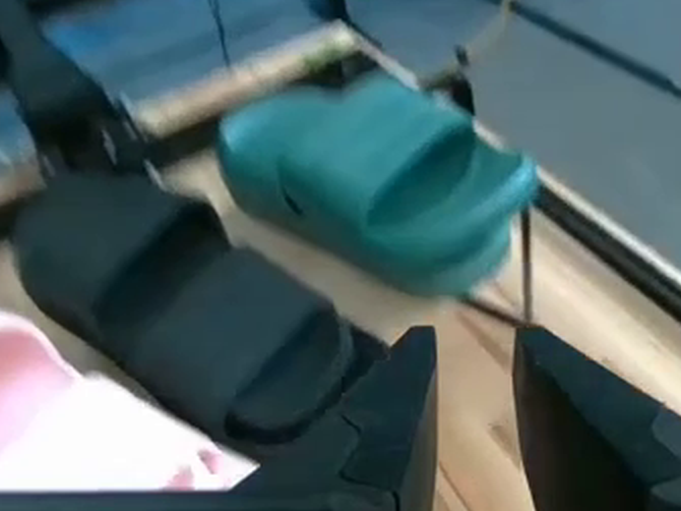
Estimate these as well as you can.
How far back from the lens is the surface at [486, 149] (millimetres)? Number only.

397

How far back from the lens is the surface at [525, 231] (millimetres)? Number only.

493

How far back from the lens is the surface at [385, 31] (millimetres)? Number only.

2966

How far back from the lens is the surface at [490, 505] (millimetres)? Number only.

459

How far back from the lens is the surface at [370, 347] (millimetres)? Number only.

354

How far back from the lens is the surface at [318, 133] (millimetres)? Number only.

412

